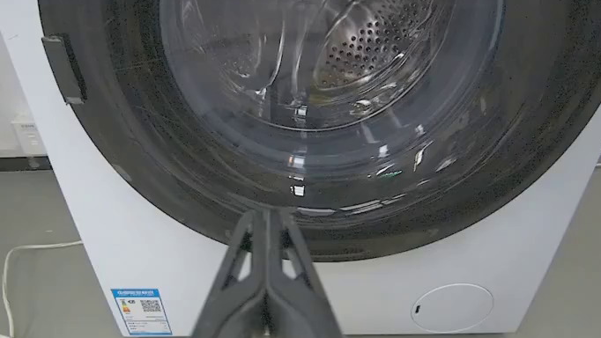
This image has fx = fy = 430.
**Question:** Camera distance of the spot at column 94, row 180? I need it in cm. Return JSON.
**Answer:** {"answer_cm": 47.7}

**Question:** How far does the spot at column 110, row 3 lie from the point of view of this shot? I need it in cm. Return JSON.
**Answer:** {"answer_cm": 36.6}

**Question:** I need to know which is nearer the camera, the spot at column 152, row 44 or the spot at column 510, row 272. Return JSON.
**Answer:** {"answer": "spot at column 152, row 44"}

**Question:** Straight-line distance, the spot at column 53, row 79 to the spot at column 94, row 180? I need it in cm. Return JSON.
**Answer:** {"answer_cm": 12.1}

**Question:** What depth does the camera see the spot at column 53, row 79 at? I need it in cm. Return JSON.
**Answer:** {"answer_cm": 40.8}

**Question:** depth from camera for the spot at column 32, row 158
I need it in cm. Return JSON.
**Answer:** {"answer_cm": 109.7}

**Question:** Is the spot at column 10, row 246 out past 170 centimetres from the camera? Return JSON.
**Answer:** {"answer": false}

